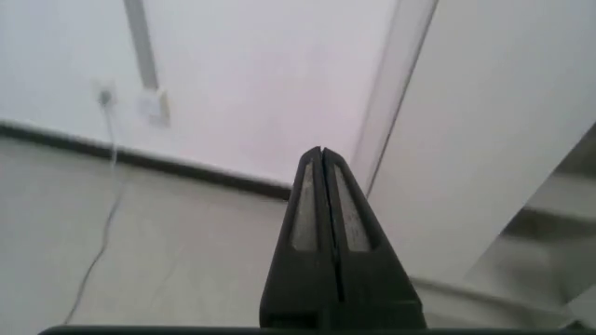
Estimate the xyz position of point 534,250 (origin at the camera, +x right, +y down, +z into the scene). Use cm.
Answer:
(48.1, 16.4, 61.2)

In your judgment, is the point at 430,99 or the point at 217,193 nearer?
the point at 430,99

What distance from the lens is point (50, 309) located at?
59.4 centimetres

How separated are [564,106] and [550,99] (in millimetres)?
19

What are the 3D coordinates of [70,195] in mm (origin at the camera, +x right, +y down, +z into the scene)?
(-578, 65, 763)

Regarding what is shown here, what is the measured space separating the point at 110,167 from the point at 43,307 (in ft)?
1.187

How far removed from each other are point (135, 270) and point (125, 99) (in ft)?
1.281

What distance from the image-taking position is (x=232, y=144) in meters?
0.727

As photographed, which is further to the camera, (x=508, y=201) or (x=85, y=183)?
(x=85, y=183)

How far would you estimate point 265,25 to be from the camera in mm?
555

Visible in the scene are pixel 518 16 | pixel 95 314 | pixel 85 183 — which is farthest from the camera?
pixel 85 183

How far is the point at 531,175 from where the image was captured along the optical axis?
38.5cm

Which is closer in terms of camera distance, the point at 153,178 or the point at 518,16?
the point at 518,16

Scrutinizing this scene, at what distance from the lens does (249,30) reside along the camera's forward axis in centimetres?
56.4

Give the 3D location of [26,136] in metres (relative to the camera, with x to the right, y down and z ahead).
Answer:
(-0.754, -0.095, 0.835)

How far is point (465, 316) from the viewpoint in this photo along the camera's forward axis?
0.634m

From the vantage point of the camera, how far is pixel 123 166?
0.828 meters

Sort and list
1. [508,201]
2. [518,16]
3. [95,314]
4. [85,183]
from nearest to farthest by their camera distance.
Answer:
[518,16] → [508,201] → [95,314] → [85,183]

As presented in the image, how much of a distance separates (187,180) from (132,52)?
1.093 feet

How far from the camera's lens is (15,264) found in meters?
0.647

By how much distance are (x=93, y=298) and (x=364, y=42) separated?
2.393 feet

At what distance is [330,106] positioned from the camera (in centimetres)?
62.4

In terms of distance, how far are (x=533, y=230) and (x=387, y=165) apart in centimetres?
46.8
